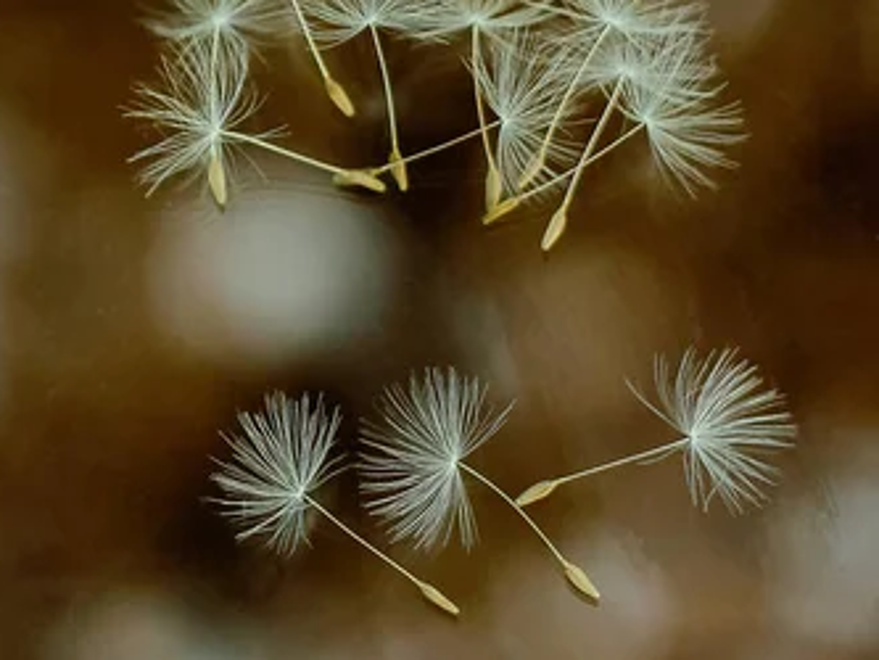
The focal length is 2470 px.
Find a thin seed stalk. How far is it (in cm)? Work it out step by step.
Location: (484, 130)
Opposite edges: (473, 27), (494, 207)
Span in pixels = sqrt((494 - 473)^2 + (207 - 27)^2) = 181 px
Real span: about 1.2 cm
Distance = focal length * real span / span in pixels = 2470 * 1.2 / 181 = 16.4 cm
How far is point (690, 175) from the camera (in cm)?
17.2
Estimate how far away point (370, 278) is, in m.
0.171
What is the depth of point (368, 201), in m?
0.172
